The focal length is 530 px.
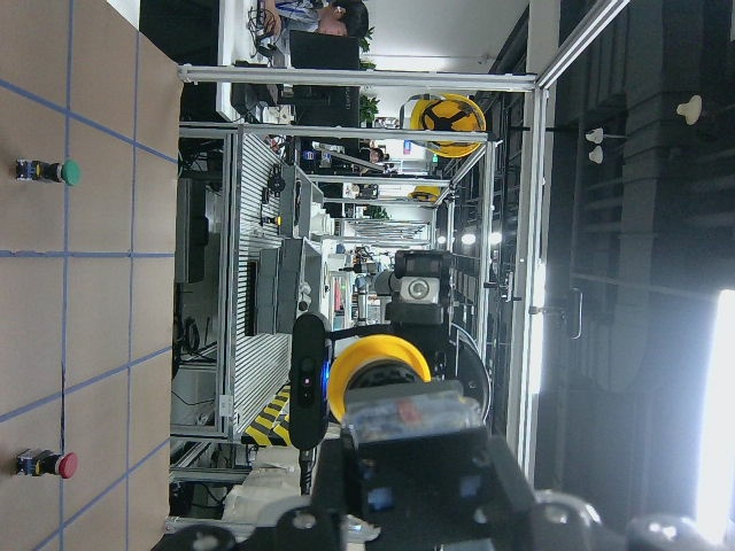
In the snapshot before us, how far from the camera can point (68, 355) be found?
36.84 inches

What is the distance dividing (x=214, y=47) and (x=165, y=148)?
92.9 cm

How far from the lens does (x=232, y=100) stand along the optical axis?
2075 mm

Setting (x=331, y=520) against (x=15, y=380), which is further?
(x=15, y=380)

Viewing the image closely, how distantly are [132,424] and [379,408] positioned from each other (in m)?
1.217

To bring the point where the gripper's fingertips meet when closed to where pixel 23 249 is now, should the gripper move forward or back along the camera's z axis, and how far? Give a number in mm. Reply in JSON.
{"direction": "forward", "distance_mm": 649}

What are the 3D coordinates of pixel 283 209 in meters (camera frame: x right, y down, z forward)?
(-0.429, -0.334, 2.607)

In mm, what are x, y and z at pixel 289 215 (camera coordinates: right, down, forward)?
(-397, -307, 2616)

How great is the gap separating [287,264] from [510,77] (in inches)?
46.84

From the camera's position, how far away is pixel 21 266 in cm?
80.5

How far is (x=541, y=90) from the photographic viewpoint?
1.345 meters

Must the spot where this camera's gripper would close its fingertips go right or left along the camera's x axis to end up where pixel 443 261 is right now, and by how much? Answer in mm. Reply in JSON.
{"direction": "right", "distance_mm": 21}

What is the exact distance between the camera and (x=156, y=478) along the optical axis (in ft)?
4.384

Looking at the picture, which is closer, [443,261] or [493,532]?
[493,532]

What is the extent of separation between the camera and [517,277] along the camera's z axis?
1533 millimetres

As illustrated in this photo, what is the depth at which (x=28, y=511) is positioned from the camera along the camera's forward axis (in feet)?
2.769

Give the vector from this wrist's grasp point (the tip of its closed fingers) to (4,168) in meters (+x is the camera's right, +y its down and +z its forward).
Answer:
(-0.538, -0.214, 0.600)

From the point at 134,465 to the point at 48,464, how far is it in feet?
1.387

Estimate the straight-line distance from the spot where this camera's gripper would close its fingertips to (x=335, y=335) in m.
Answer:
0.187

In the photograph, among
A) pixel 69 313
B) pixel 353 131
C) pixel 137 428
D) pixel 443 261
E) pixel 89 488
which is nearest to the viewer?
pixel 443 261

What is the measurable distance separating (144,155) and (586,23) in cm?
95.9

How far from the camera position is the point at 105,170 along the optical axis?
3.396ft

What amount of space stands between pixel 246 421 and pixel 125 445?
1.035 meters

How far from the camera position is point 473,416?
0.134 meters

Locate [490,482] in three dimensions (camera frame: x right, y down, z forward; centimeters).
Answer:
(2.8, 4.7, 12.3)

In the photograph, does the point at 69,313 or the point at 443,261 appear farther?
the point at 69,313

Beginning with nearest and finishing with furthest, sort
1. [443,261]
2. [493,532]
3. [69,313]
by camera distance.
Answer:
[493,532] → [443,261] → [69,313]
